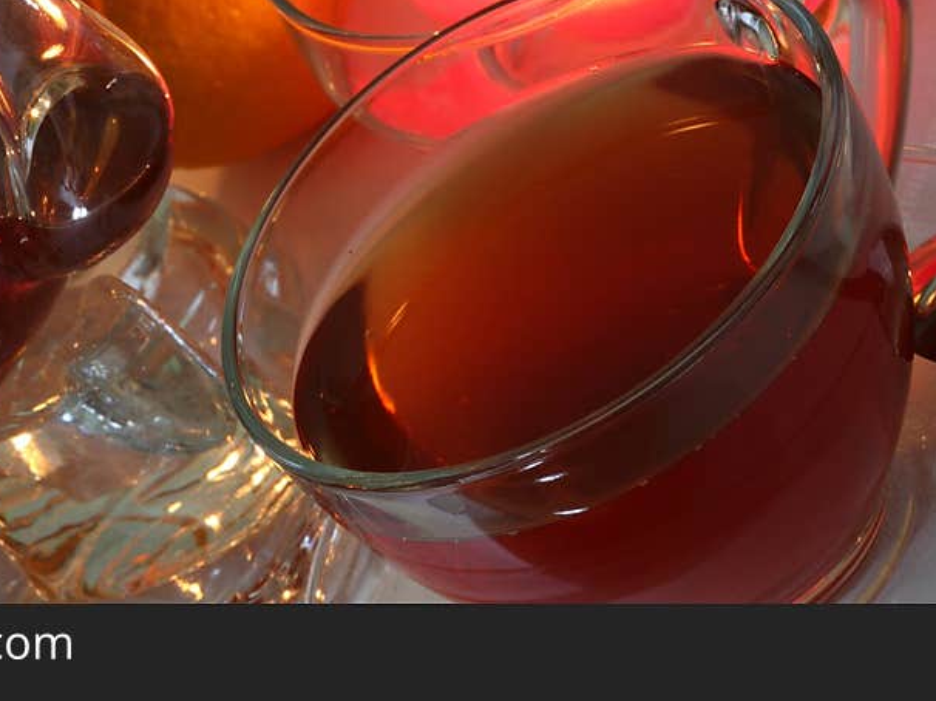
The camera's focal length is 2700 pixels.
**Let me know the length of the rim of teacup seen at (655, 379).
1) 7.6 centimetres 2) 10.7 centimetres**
1

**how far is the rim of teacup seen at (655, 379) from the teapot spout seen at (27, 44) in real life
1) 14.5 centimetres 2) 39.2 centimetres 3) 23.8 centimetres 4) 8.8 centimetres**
4

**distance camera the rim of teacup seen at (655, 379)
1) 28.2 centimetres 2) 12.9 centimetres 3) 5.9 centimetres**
1

